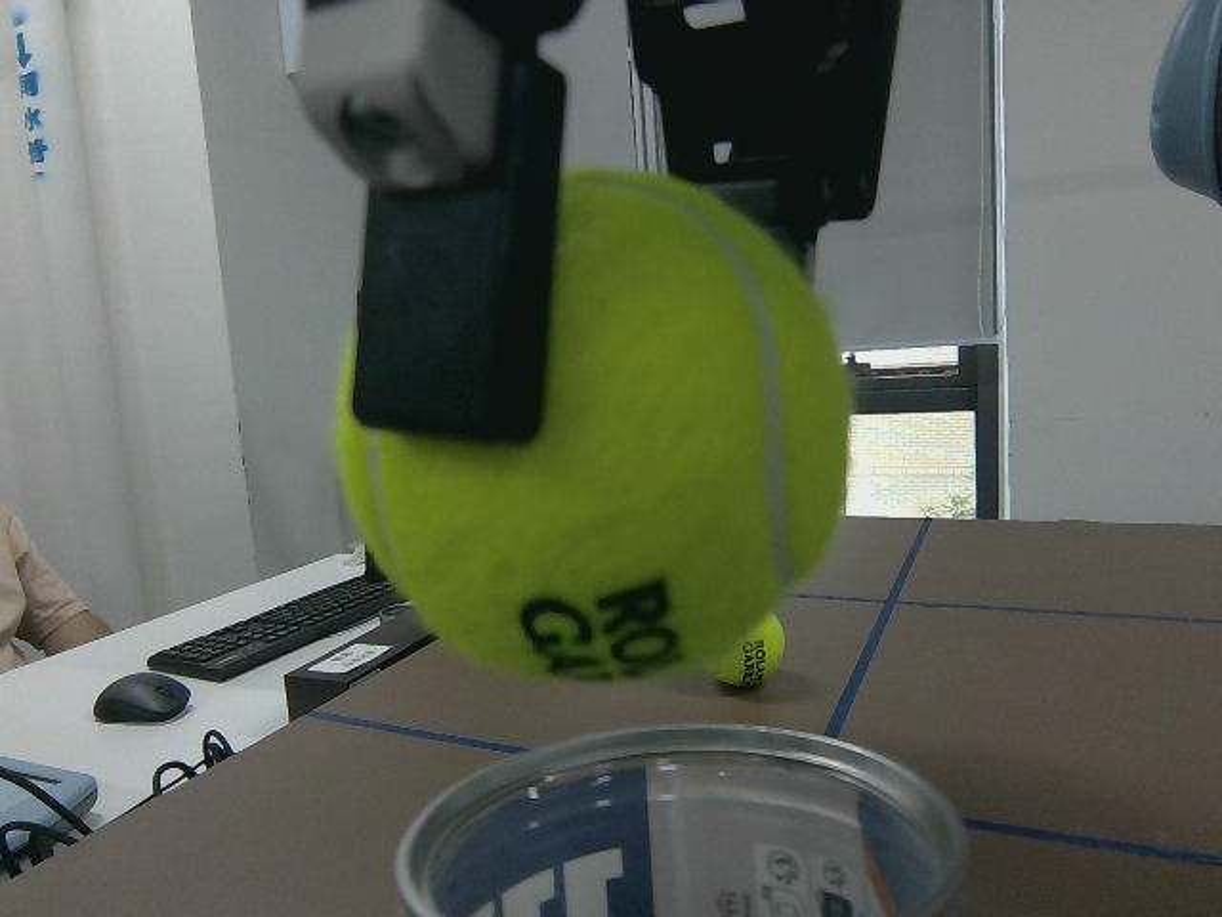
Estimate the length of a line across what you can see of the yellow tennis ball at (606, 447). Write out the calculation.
Physical span ~ 6.3 cm
Opposite edges: (419, 613), (802, 276)
Apparent span = sqrt((802 - 419)**2 + (613 - 276)**2) = 510 px
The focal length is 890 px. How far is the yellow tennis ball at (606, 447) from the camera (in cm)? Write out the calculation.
Depth = focal length * physical span / apparent span = 890 * 6.3 / 510 = 11.0 cm
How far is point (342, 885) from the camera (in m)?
0.483
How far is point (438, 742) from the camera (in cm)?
65.1
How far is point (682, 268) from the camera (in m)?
0.101
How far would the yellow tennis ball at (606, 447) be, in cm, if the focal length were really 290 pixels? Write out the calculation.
Depth = focal length * physical span / apparent span = 290 * 6.3 / 510 = 3.6 cm
